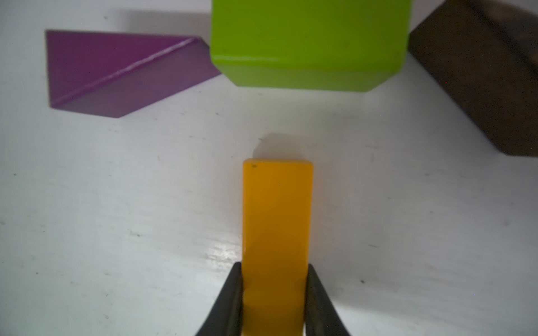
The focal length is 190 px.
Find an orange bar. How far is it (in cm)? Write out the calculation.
Pixel: (277, 182)
Edges: (242, 247), (308, 248)
Apparent span = √((308 - 242)² + (248 - 247)²) = 66 px
True span ≈ 2.7 cm
Depth = focal length × true span / apparent span = 190 × 2.7 / 66 = 7.8 cm
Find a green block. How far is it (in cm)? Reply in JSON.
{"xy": [320, 44], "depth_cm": 5.8}
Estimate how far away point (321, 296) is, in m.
0.07
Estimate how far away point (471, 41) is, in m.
0.06
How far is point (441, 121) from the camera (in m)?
0.08
